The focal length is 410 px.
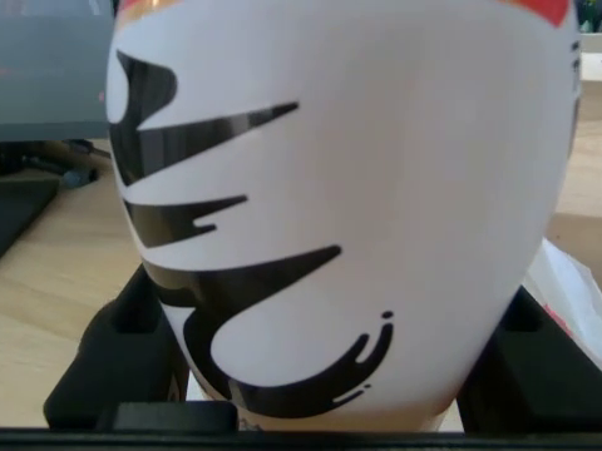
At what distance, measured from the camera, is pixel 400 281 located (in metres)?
0.063

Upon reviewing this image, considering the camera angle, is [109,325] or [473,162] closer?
[473,162]

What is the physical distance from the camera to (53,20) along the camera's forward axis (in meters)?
0.361

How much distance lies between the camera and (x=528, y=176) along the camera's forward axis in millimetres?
60

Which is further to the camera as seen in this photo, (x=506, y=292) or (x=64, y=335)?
(x=64, y=335)

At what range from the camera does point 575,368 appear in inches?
2.92

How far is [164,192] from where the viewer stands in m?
0.060

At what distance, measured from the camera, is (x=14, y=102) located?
37.4cm

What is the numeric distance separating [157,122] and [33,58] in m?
0.408

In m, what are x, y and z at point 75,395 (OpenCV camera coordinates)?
(-0.037, 0.028, 0.067)

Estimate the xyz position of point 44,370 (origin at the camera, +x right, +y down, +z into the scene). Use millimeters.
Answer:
(-182, 103, 286)

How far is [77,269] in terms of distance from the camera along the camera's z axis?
1.265 ft

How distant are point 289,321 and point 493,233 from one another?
0.034 m

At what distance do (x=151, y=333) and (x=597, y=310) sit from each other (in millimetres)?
276

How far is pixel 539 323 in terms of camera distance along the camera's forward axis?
8.5 cm

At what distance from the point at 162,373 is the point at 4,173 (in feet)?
2.004

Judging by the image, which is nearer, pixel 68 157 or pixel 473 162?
pixel 473 162

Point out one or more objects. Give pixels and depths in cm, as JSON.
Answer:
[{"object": "bag", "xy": [598, 327], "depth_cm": 25.3}, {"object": "bottle", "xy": [348, 188], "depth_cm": 5.6}]
